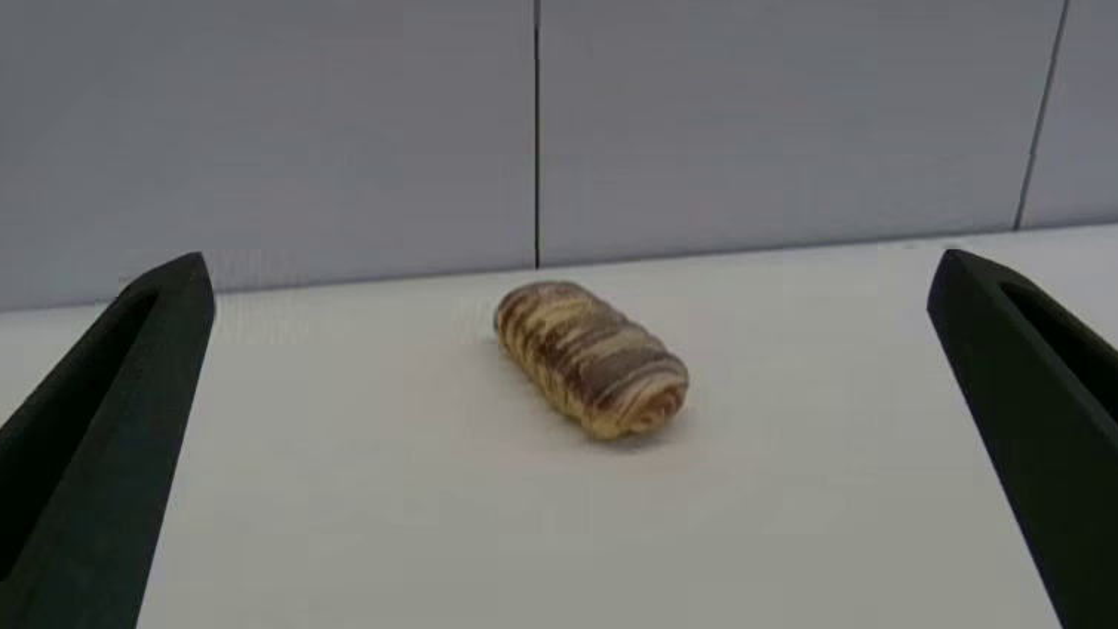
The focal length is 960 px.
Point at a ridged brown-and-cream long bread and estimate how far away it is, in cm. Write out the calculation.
Position in the image: (599, 365)
Endpoints: (551, 402), (622, 316)
Size in pixels = √((622 − 551)² + (402 − 316)²) = 112 px
Actual size ≈ 6.4 cm
Depth = focal length × actual size ÷ size in pixels = 960 × 6.4 ÷ 112 = 54.9 cm
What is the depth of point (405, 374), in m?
0.589
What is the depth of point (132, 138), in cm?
64.2
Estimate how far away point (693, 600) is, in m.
0.409
